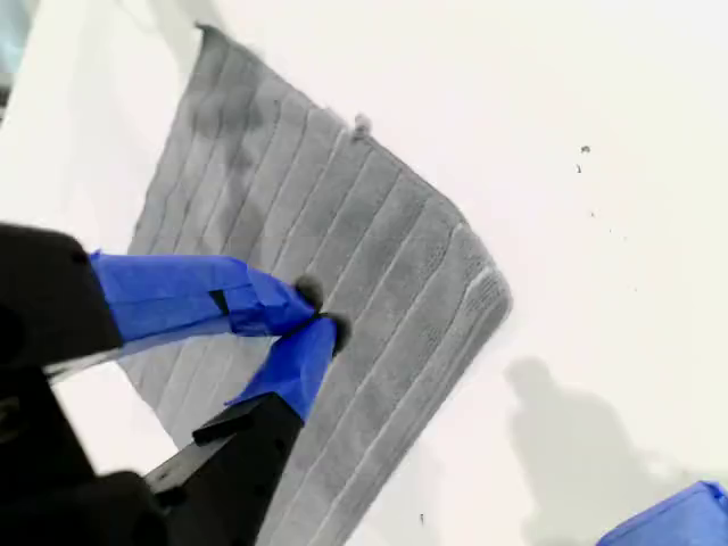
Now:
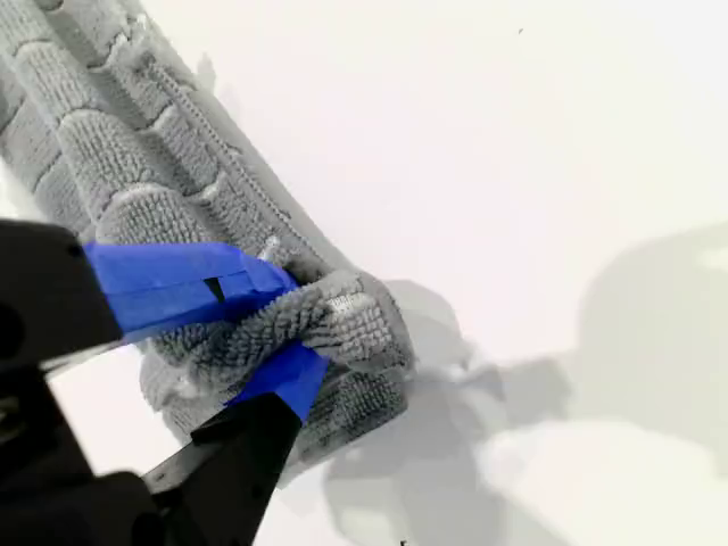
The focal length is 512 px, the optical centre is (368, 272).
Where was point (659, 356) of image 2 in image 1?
[570, 429]
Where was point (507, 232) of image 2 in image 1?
[484, 355]
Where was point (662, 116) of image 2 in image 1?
[552, 294]
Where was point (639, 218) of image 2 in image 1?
[549, 347]
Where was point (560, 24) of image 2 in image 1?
[500, 248]
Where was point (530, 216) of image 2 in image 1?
[495, 346]
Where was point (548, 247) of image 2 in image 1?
[506, 363]
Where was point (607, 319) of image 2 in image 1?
[541, 406]
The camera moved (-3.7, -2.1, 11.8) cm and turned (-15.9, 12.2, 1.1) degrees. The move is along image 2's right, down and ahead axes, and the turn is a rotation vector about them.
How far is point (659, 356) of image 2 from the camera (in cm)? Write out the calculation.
Match in image 1: (570, 429)
Lens distortion: small
Corrected for the turn = (570, 429) rotated by (15.9, -12.2, -1.1) degrees = (447, 275)
Parallax in x = 447 − 659 = -212 px
Pixels from centre = 447 − 368 = 79 px
Depth = (focal length × move right − pixels from centre × move ahead) ÷ parallax = (512 × (-3.7) − 79 × 11.8) ÷ (-212) = (-1894.4 − 932.2) ÷ (-212) = -2826.6 ÷ (-212) = 13.3 cm
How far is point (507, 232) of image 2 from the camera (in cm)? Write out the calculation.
Match in image 1: (484, 355)
Lens distortion: small
Corrected for the turn = (484, 355) rotated by (15.9, -12.2, -1.1) degrees = (372, 210)
Parallax in x = 372 − 507 = -135 px
Pixels from centre = 372 − 368 = 4 px
Depth = (focal length × move right − pixels from centre × move ahead) ÷ parallax = (512 × (-3.7) − 4 × 11.8) ÷ (-135) = (-1894.4 − 47.2) ÷ (-135) = -1941.6 ÷ (-135) = 14.4 cm
